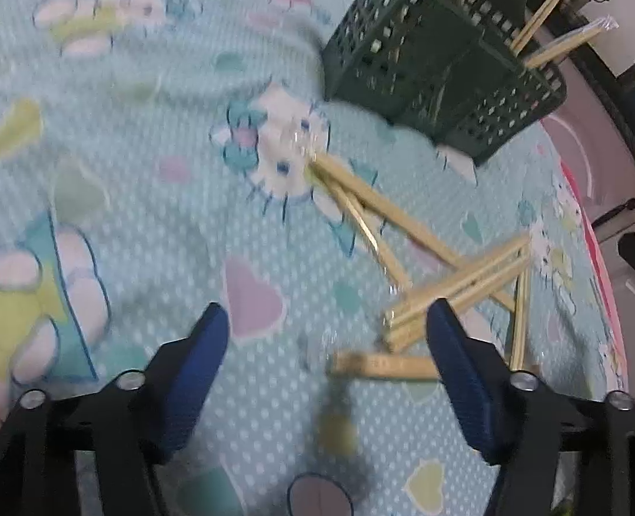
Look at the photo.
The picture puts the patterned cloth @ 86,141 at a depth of 0.137 m.
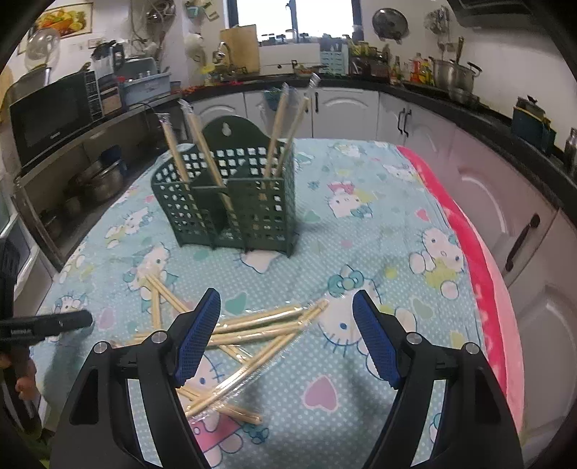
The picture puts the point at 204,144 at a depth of 0.257 m.
